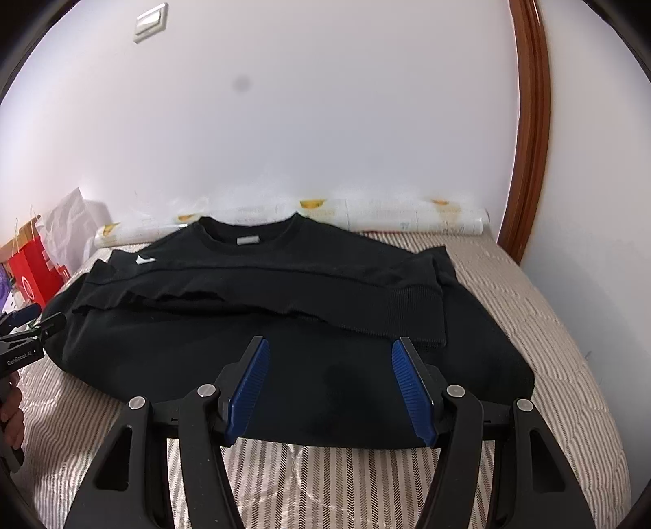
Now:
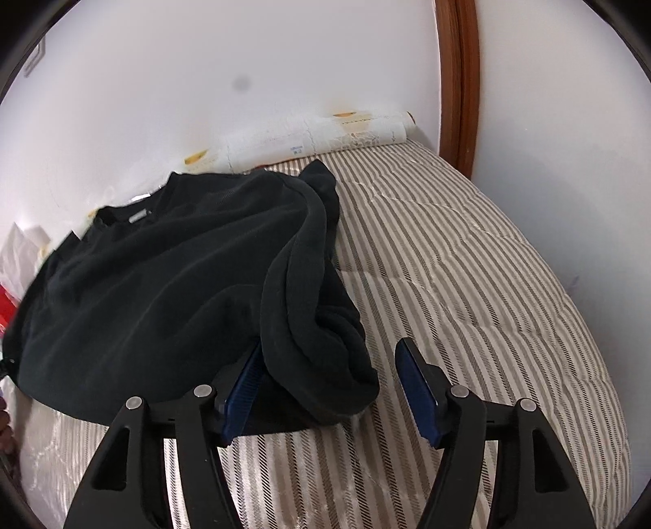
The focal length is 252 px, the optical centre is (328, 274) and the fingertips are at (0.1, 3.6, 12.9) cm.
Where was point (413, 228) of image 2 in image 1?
[496, 309]
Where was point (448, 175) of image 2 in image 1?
[513, 270]
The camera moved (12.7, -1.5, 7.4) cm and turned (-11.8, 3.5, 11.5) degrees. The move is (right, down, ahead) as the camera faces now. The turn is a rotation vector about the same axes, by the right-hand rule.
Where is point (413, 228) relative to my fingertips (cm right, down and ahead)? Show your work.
Same point in image 1: (496, 309)
Lens distortion: too large to triangulate
Depth ≈ 21.0 cm
Right of the camera ≈ 7.5 cm
Down from the camera ≈ -4.1 cm
From the fingertips = (right, down, depth) − fingertips = (7.5, -4.1, 21.0) − (0.1, 3.6, 12.9) = (7.4, -7.7, 8.1) cm
Would closing now pinch that exact spot? no
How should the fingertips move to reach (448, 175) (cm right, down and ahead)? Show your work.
Same point in image 1: (513, 270)
Lens distortion: too large to triangulate
Depth ≈ 27.0 cm
Right of the camera ≈ 15.0 cm
Down from the camera ≈ -12.2 cm
From the fingertips = (right, down, depth) − fingertips = (15.0, -12.2, 27.0) − (0.1, 3.6, 12.9) = (14.9, -15.8, 14.1) cm
Would closing now pinch that exact spot? no
